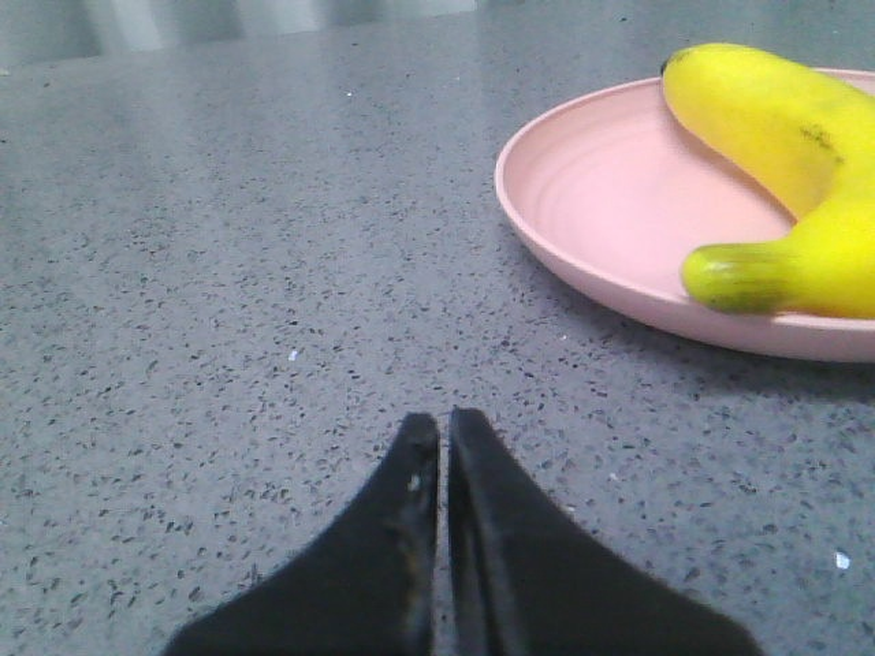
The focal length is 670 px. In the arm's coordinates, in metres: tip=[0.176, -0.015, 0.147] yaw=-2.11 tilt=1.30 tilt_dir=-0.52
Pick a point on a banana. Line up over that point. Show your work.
Banana: at (786, 164)
Going straight down, the gripper lands at: (444, 623)
Error right in the image ≈ 0.120 m
Error up in the image ≈ 0.142 m
Image right, in the arm's axes = (cos(yaw), sin(yaw)) = (cos(-2.11), sin(-2.11)) = (-0.513, -0.858)
Image up, in the arm's axes = (-sin(yaw), cos(yaw)) = (0.858, -0.513)
Move = error right × image right + error up × image up = 0.120 × (-0.513, -0.858) + 0.142 × (0.858, -0.513) = (0.060, -0.176) m
Target = tip + move = (0.176, -0.015) + (0.060, -0.176) = (0.236, -0.191) m
Length of the move = √(0.060² + (-0.176)²) = 0.186 m
Lined up already (within 0.02 m)? 0.186 ≥ 0.02, so no
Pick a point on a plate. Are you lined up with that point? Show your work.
Plate: at (602, 205)
Going straight down, the gripper lands at: (444, 623)
Error right in the image ≈ 0.066 m
Error up in the image ≈ 0.171 m
Image right, in the arm's axes = (cos(yaw), sin(yaw)) = (cos(-2.11), sin(-2.11)) = (-0.513, -0.858)
Image up, in the arm's axes = (-sin(yaw), cos(yaw)) = (0.858, -0.513)
Move = error right × image right + error up × image up = 0.066 × (-0.513, -0.858) + 0.171 × (0.858, -0.513) = (0.113, -0.144) m
Target = tip + move = (0.176, -0.015) + (0.113, -0.144) = (0.289, -0.159) m
Length of the move = √(0.113² + (-0.144)²) = 0.183 m
Lined up (within 0.02 m)? 0.183 ≥ 0.02, so no
